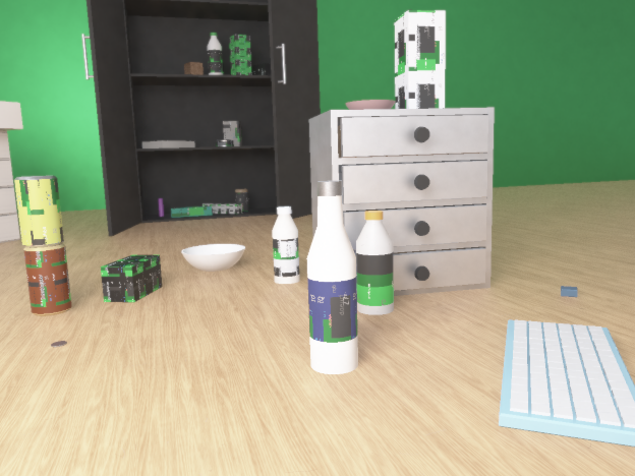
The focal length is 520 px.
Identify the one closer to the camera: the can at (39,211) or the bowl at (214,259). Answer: The can
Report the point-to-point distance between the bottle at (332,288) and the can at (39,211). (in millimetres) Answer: 572 mm
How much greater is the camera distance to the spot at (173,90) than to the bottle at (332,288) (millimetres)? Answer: 1911 mm
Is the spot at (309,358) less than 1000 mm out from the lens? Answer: Yes
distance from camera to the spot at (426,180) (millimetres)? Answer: 903 mm
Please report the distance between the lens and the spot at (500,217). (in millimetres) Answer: 2099 mm
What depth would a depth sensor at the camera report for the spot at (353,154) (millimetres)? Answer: 900 mm
